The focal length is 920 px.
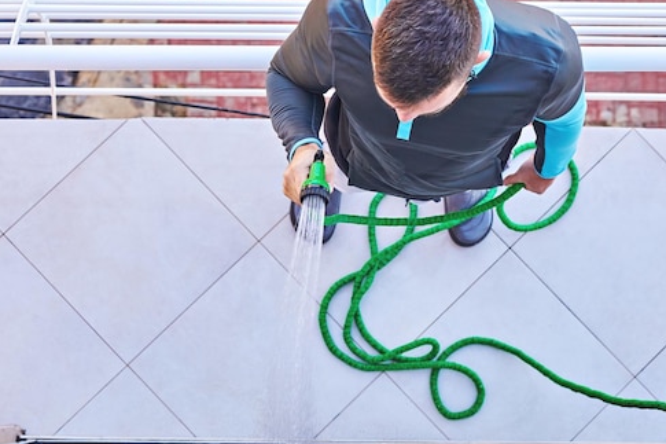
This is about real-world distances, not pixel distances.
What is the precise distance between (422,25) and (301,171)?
21.3 inches

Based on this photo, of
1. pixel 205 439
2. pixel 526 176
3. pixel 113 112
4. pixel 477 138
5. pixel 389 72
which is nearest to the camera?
pixel 389 72

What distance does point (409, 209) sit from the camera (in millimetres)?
2556

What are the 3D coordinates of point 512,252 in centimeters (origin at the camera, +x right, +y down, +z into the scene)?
(51, 9, 265)

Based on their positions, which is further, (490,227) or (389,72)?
(490,227)

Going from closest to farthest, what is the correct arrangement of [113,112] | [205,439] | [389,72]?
[389,72], [205,439], [113,112]

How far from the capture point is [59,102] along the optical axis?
13.9 ft

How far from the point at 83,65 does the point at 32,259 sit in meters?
1.00

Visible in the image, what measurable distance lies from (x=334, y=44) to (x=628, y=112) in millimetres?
3155

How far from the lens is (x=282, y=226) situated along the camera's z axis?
265 centimetres

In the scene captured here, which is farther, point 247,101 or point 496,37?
point 247,101

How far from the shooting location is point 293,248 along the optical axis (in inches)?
104

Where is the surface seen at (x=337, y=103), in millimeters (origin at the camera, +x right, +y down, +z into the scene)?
(8, -244, 1909)

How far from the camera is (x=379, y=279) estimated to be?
103 inches

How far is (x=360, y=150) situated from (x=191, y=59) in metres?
0.38

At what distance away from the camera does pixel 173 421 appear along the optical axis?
2.56 m

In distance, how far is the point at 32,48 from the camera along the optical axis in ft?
5.88

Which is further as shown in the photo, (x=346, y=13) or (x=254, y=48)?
(x=254, y=48)

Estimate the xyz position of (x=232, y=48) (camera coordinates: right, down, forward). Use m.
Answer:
(-0.20, -0.34, 1.82)

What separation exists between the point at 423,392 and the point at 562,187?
0.71 meters

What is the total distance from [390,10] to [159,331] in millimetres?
1522

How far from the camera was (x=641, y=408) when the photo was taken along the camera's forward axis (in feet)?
8.37

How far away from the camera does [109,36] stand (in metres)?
2.18
